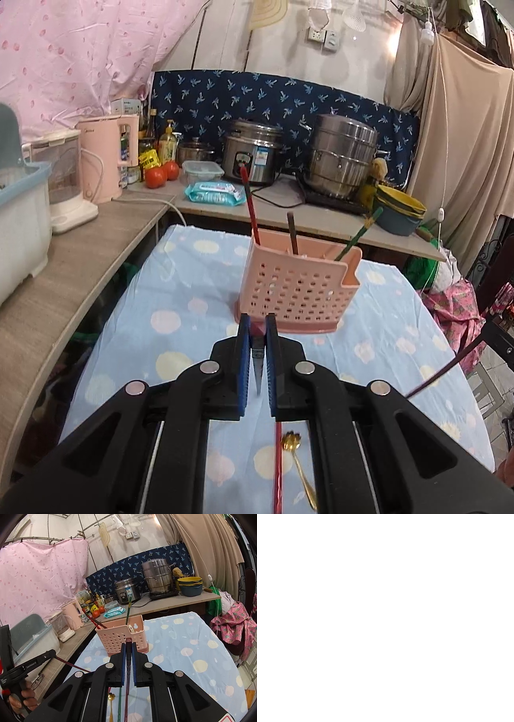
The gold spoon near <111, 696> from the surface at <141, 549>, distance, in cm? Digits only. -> 146.8
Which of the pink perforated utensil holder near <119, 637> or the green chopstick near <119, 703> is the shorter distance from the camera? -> green chopstick
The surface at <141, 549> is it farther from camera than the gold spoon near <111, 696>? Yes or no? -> yes
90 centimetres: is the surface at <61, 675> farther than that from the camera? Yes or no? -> no
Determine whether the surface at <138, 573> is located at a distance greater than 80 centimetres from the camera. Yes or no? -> yes
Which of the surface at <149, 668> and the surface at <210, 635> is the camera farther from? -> surface at <210, 635>
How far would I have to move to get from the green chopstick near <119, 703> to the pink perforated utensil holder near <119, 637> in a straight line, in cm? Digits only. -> 23.6
